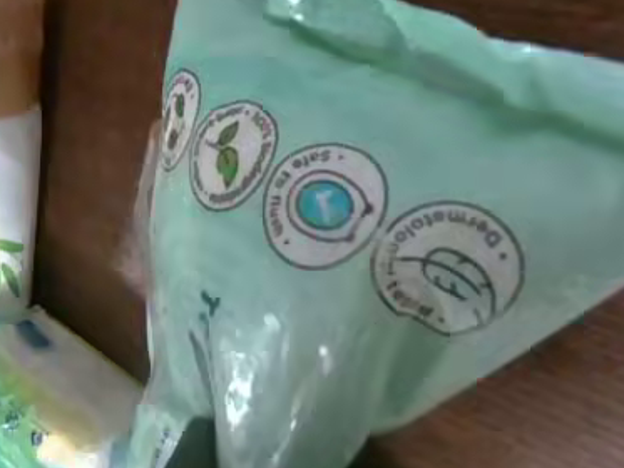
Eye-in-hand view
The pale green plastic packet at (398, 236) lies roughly 0.047 metres from the fingertips.
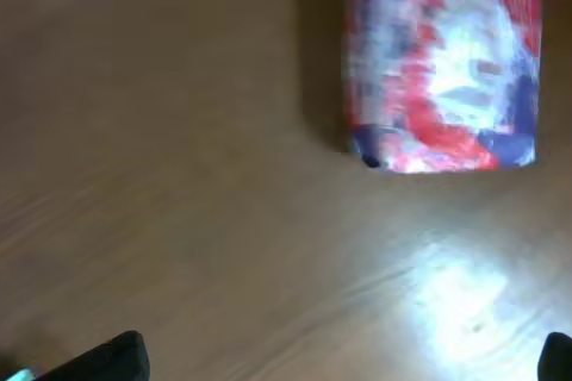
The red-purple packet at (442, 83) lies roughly 0.193 metres from the fingertips.
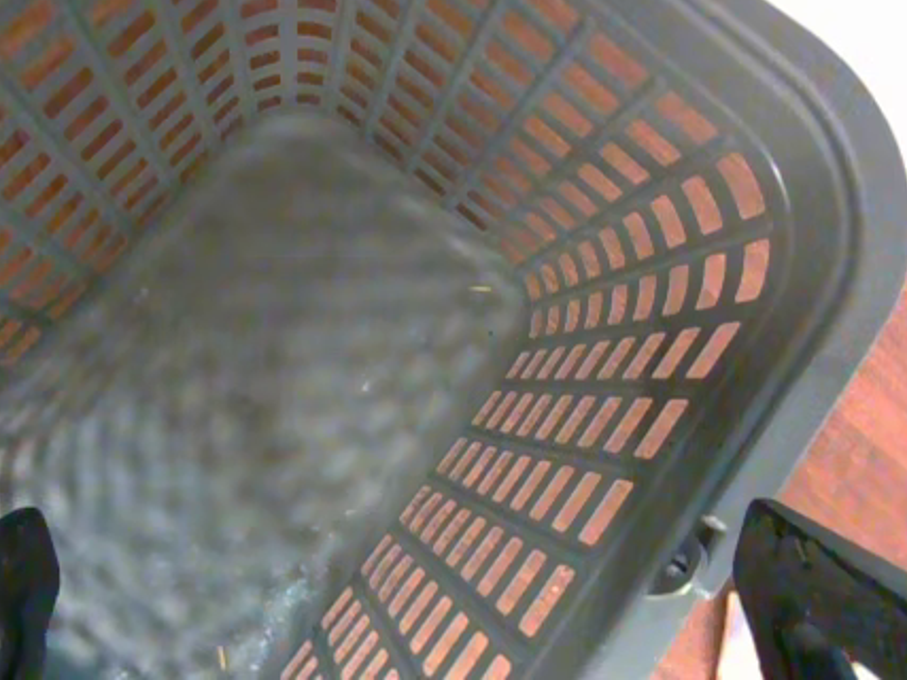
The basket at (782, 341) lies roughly 0.183 metres from the fingertips.
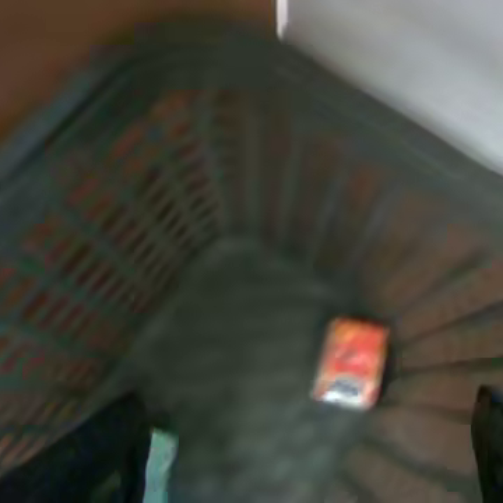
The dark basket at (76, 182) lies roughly 0.218 metres from the fingertips.
